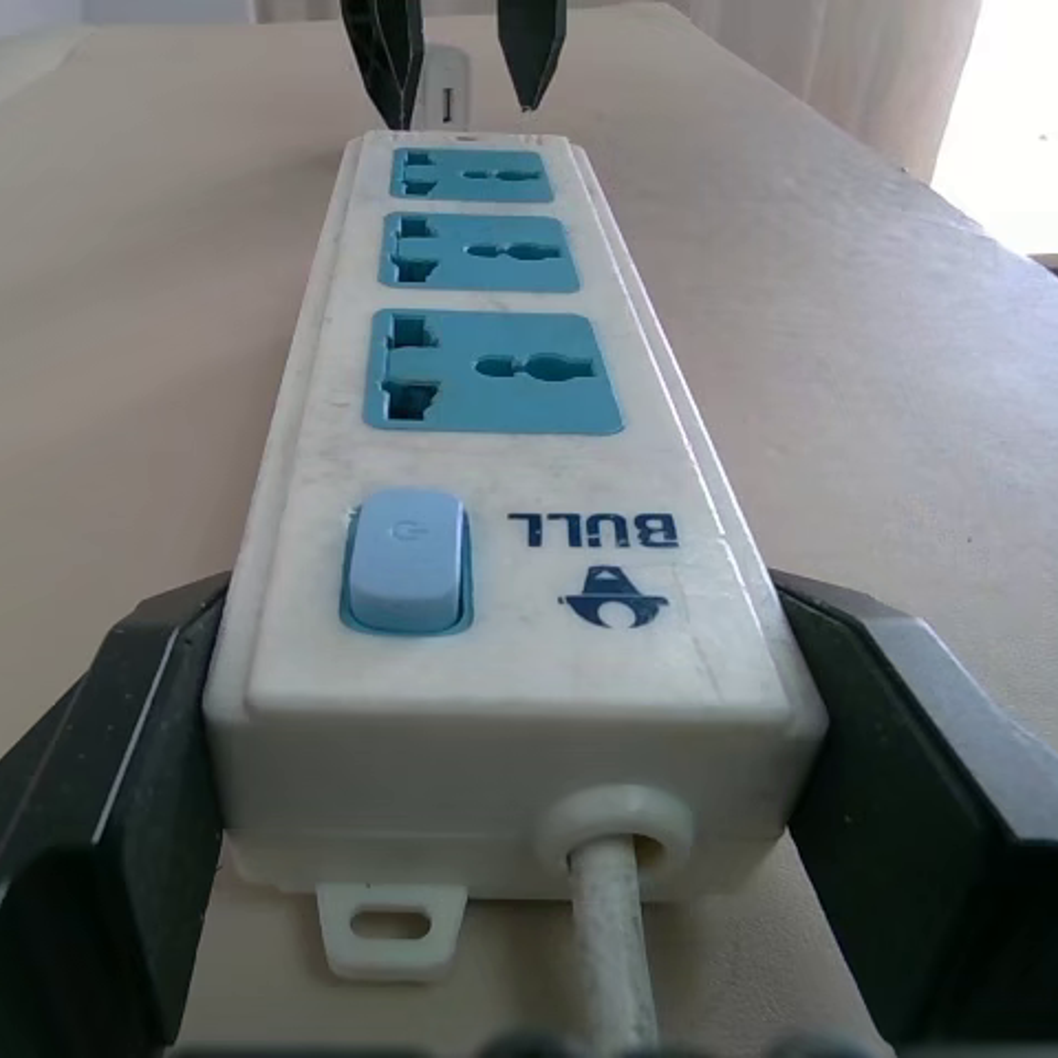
Should I tell someone to clear more table space for the blue switch than for the power strip?
No.
False or true: the power strip is not larger than the blue switch in real life?
False.
